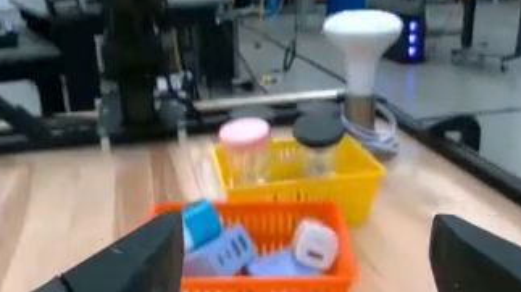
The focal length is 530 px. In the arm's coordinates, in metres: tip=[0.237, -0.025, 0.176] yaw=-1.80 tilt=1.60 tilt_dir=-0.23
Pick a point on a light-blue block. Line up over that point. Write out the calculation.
Light-blue block: pixel (228, 254)
Going straight down, the gripper lands: below the image
Gap right in the image ≈ -0.035 m
Gap up in the image ≈ 0.243 m
Image right, in the arm's axes = (cos(yaw), sin(yaw)) = (cos(-1.80), sin(-1.80)) = (-0.227, -0.974)
Image up, in the arm's axes = (-sin(yaw), cos(yaw)) = (0.974, -0.227)
Move = gap right × image right + gap up × image up = -0.035 × (-0.227, -0.974) + 0.243 × (0.974, -0.227) = (0.245, -0.021) m
Goal = tip + move = (0.237, -0.025) + (0.245, -0.021) = (0.482, -0.046) m
Distance to move = √(0.245² + (-0.021)²) = 0.246 m
Already lined up (within 0.02 m)? 0.246 ≥ 0.02, so no
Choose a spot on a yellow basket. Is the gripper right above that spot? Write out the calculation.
Yellow basket: pixel (349, 186)
Going straight down, the gripper lands: below the image
Gap right in the image ≈ 0.070 m
Gap up in the image ≈ 0.347 m
Image right, in the arm's axes = (cos(yaw), sin(yaw)) = (cos(-1.80), sin(-1.80)) = (-0.227, -0.974)
Image up, in the arm's axes = (-sin(yaw), cos(yaw)) = (0.974, -0.227)
Move = gap right × image right + gap up × image up = 0.070 × (-0.227, -0.974) + 0.347 × (0.974, -0.227) = (0.322, -0.147) m
Goal = tip + move = (0.237, -0.025) + (0.322, -0.147) = (0.559, -0.172) m
Distance to move = √(0.322² + (-0.147)²) = 0.354 m
Lined up (within 0.02 m)? 0.354 ≥ 0.02, so no
